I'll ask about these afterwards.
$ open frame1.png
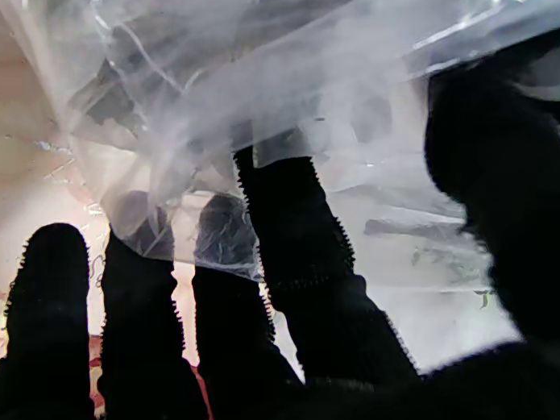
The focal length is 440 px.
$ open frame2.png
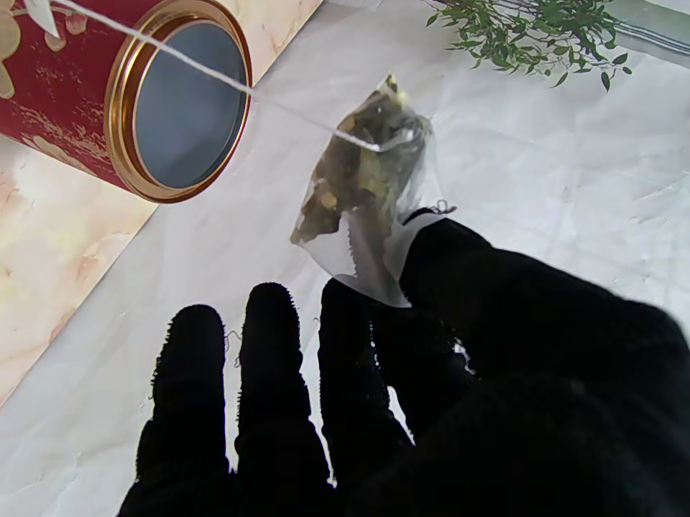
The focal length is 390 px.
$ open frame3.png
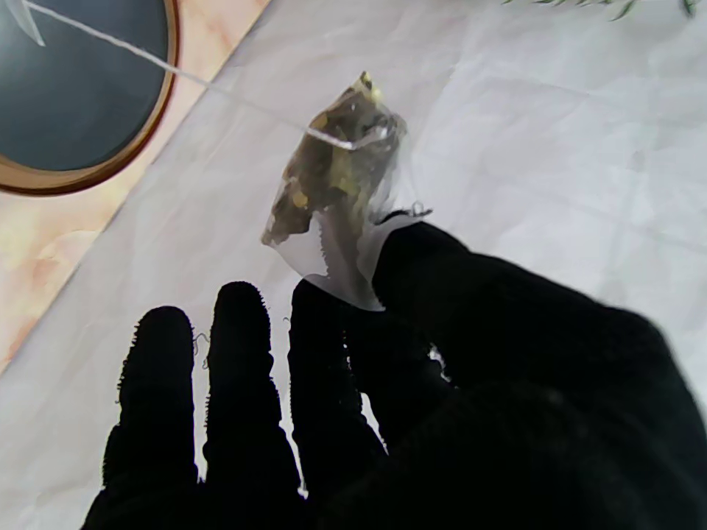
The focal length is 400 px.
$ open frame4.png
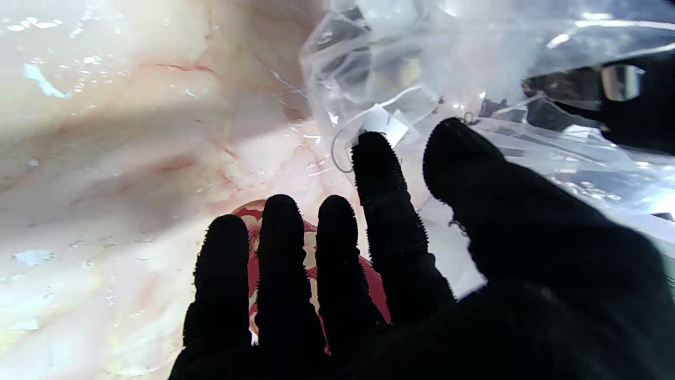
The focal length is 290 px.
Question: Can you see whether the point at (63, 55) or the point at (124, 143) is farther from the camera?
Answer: The point at (124, 143).

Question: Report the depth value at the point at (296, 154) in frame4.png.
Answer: About 30.8 centimeters.

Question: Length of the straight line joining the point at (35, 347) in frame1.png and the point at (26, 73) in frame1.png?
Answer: About 15.6 centimeters.

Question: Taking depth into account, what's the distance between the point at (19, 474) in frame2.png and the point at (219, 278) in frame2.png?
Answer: About 23.1 centimeters.

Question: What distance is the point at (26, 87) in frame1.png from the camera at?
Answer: About 20.4 centimeters.

